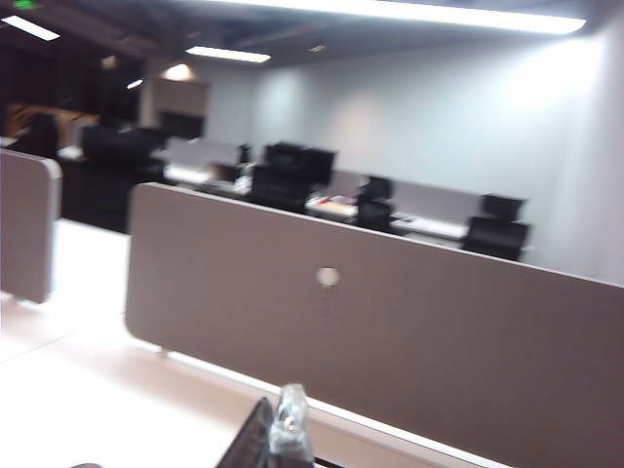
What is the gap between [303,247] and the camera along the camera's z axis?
75.7cm

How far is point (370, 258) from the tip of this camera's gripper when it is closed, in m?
0.634

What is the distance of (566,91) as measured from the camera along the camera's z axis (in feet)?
10.547

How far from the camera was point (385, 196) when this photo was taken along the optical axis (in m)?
3.448

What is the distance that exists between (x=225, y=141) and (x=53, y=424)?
14.485 ft

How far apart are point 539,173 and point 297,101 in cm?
228.4

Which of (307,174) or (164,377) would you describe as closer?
(164,377)

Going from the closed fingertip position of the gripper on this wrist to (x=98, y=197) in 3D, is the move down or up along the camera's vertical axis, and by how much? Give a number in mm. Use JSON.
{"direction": "up", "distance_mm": 186}

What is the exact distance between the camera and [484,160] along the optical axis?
3.506m

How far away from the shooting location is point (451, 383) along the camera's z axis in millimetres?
710

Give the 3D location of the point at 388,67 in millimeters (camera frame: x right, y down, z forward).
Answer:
(620, -1441, 3888)

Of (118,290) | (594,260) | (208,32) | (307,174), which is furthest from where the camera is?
(208,32)

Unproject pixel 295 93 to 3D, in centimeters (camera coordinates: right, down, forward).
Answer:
(-21.4, -137.6, 438.0)

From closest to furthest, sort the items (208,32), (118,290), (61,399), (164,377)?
1. (61,399)
2. (164,377)
3. (118,290)
4. (208,32)

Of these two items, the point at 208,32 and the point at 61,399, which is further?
the point at 208,32

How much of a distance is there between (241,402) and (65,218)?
1492 mm

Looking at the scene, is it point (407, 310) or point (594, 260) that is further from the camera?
point (594, 260)

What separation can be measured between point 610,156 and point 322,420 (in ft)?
8.123

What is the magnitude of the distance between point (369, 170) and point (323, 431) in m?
3.398

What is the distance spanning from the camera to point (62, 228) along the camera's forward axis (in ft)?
5.540

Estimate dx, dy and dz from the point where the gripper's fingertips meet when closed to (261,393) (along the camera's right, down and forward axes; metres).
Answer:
(-0.095, 0.261, 0.729)

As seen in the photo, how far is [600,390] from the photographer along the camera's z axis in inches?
25.25

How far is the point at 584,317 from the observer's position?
635mm

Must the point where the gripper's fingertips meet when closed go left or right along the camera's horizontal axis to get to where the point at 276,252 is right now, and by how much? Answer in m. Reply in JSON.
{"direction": "left", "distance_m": 0.063}

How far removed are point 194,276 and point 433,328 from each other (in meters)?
0.440

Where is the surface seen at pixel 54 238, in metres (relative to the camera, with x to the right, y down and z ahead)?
(-0.560, 0.012, 0.948)

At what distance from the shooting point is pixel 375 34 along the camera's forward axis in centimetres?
393.7
